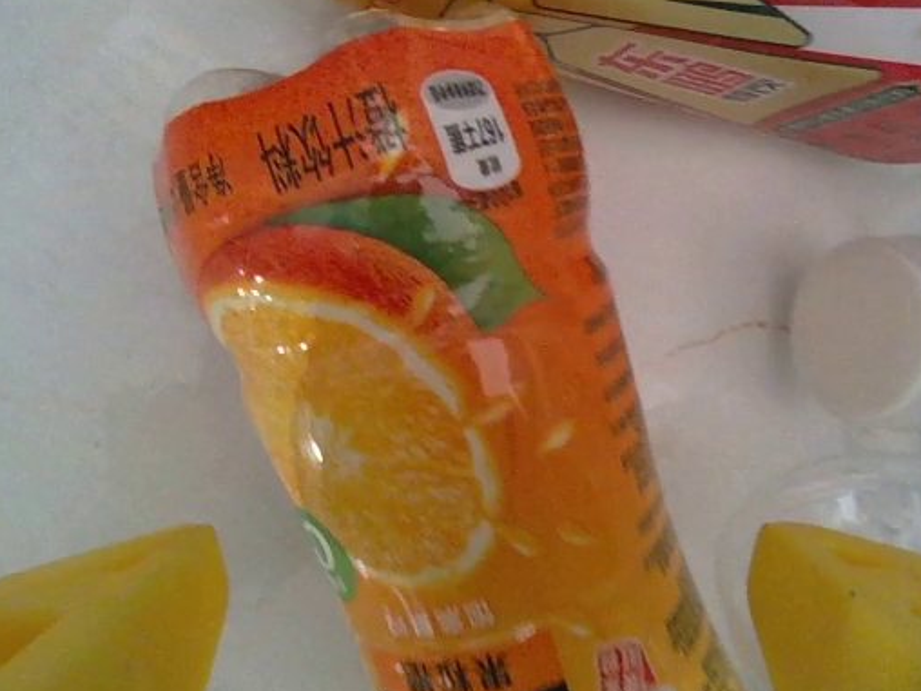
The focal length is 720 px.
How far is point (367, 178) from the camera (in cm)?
8.3
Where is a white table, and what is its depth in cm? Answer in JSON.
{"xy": [22, 223], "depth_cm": 12.8}
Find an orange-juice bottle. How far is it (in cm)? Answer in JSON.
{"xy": [439, 441], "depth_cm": 8.8}
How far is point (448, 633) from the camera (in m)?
0.093
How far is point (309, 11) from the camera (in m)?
0.141
